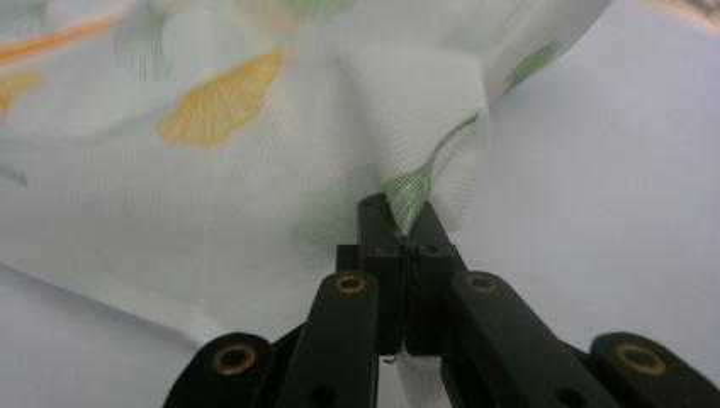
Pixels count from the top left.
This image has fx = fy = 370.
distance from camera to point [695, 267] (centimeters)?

18.4 centimeters

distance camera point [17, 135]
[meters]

0.203 meters

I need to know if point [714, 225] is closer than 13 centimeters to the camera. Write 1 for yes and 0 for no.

0

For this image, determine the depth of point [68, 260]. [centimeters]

17.6 centimeters

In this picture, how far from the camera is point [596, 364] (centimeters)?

5.9 centimeters

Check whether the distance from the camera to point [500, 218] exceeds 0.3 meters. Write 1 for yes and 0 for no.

0

